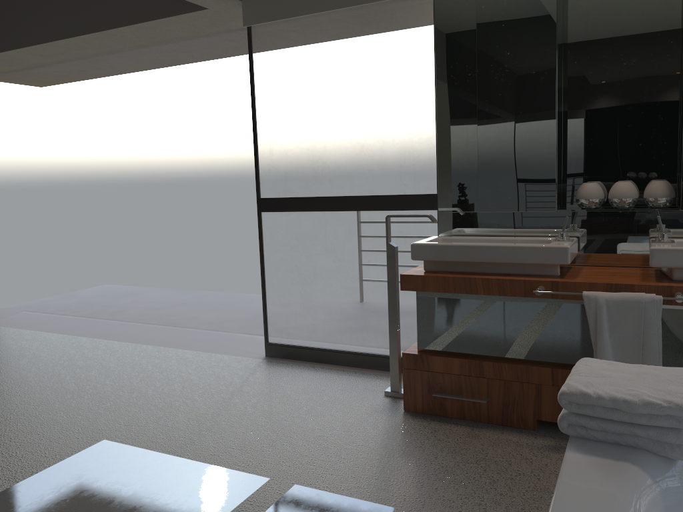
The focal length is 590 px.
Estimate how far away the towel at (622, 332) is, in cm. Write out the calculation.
Endpoints: (589, 328), (661, 328)
Actual span ≈ 29.6 cm
Apparent span = 661 − 589 = 72 px
Depth = focal length × actual span / apparent span = 590 × 29.6 / 72 = 242.6 cm
